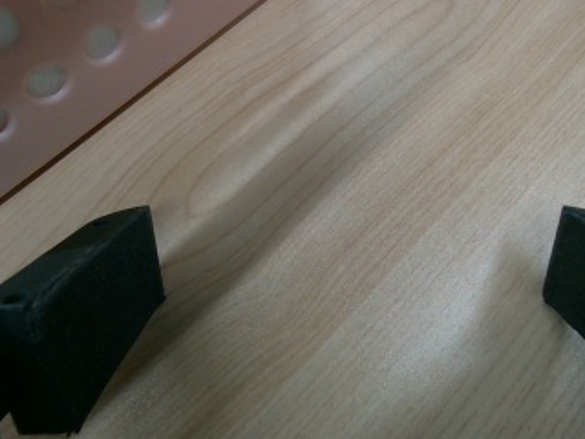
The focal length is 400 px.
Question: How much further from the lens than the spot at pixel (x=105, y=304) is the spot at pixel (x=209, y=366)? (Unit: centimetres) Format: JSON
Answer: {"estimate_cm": 2.2}

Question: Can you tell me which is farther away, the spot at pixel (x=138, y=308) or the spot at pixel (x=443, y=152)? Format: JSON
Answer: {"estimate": "spot at pixel (x=443, y=152)"}

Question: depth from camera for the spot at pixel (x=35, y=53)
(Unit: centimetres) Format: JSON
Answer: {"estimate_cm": 8.6}

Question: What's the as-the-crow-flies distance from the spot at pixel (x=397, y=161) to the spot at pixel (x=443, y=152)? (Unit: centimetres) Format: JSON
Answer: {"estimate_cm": 1.3}

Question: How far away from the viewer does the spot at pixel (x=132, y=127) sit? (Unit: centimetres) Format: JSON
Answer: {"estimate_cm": 11.5}

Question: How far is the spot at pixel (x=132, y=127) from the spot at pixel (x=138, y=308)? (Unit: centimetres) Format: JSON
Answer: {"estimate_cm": 5.7}

